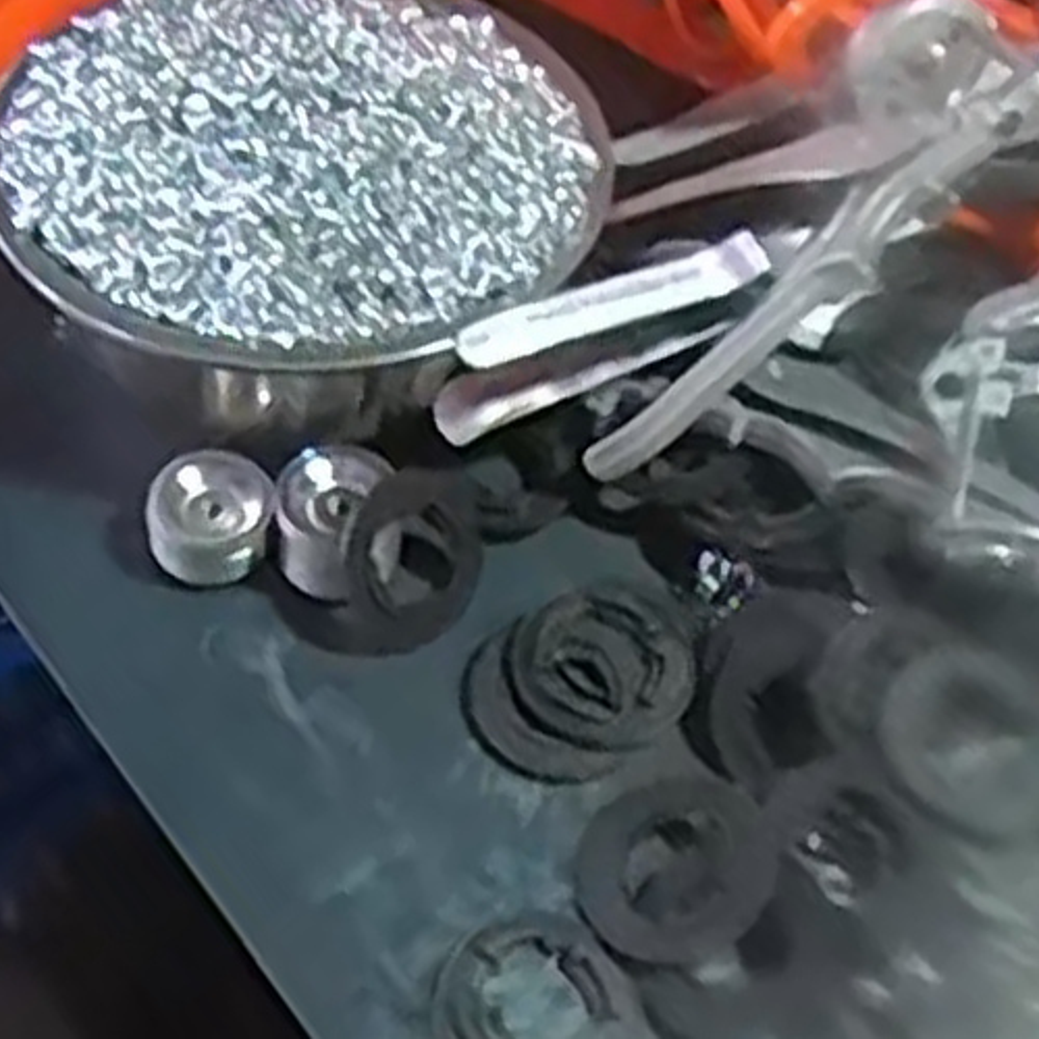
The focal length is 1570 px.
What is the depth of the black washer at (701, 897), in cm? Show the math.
Endpoints: (574, 868), (779, 868)
Physical size ≈ 5.0 cm
Apparent size = 779 - 574 = 205 px
Distance from the camera = focal length × physical size / apparent size = 1570 × 5.0 / 205 = 38.3 cm
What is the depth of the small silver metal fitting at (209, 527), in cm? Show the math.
Endpoints: (209, 449), (209, 588)
Physical size ≈ 4.0 cm
Apparent size = 588 - 449 = 139 px
Distance from the camera = focal length × physical size / apparent size = 1570 × 4.0 / 139 = 45.2 cm
